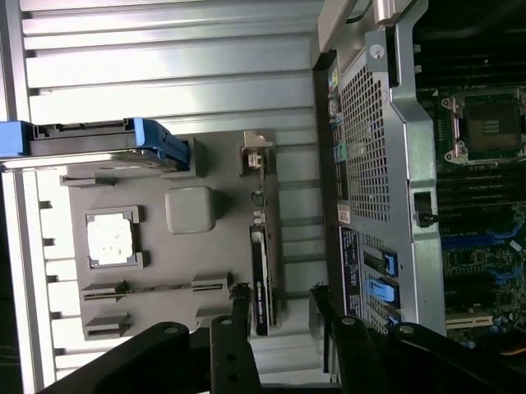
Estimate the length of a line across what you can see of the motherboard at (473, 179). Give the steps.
Actual size ~ 26.8 cm
Opposite edges: (472, 88), (477, 345)
Size in the image = sqrt((477 - 472)**2 + (345 - 88)**2) = 257 px
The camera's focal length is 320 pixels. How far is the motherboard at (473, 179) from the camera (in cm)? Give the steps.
Depth = focal length * actual size / size in the image = 320 * 26.8 / 257 = 33.4 cm
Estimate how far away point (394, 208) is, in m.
0.20
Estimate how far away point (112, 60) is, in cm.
34.3
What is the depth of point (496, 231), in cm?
33.6
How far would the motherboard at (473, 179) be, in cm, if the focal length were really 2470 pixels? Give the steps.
Depth = focal length * actual size / size in the image = 2470 * 26.8 / 257 = 257.6 cm
